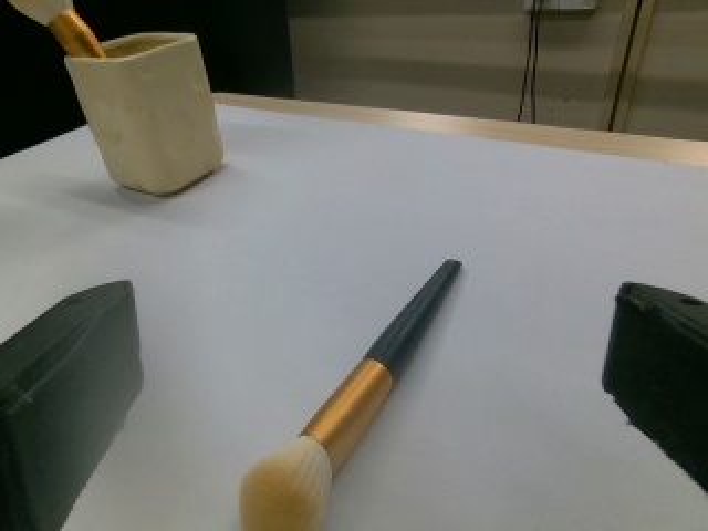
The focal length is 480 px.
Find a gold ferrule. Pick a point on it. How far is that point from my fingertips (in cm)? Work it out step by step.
Where the fingertips would meet: pixel (364, 292), depth: about 11.2 cm
Gold ferrule: pixel (339, 425), depth: about 17.5 cm
Forward = object depth - fingertip depth = 17.5 - 11.2 = 6.3 cm
Right of the fingertips: about -0.4 cm
Down from the fingertips: about 5.2 cm
Total distance = sqrt(forward^2 + right^2 + down^2) = sqrt(6.3^2 + (-0.4)^2 + 5.2^2) = 8.2 cm
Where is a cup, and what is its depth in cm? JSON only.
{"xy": [142, 87], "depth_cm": 33.9}
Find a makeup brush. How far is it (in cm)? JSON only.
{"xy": [286, 483], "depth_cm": 15.1}
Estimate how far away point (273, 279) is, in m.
0.28
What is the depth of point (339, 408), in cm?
18.0
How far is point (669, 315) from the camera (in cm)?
7.0
